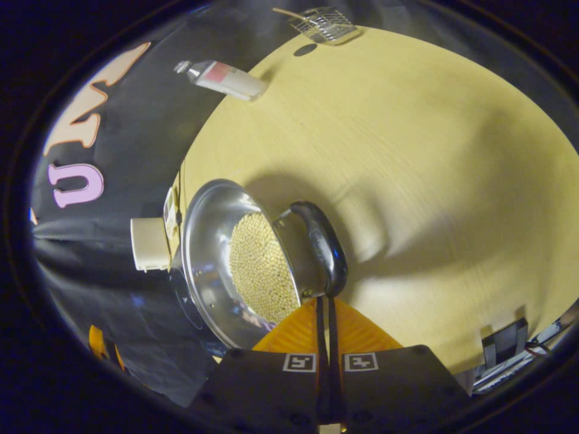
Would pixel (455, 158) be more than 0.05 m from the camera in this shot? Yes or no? yes
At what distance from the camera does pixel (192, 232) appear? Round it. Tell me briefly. 0.29 m from the camera.
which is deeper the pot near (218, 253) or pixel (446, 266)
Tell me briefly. The pot near (218, 253), I'd say.
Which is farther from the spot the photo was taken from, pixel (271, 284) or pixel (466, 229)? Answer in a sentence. That's pixel (271, 284).
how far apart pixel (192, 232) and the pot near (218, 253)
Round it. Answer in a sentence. I'd say 0.06 m.
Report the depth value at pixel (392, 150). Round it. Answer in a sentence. It's about 0.16 m away.
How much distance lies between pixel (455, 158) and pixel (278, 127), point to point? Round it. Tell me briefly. Approximately 0.24 m.
